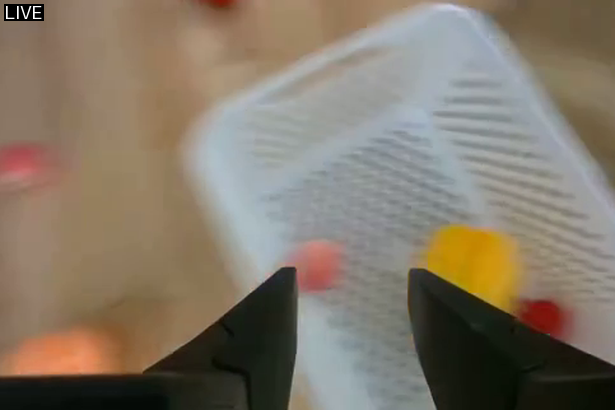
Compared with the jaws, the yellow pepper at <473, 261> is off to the right.
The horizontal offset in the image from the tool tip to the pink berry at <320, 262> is 1.4 cm to the left.
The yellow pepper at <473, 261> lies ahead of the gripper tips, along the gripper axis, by 10.3 cm.
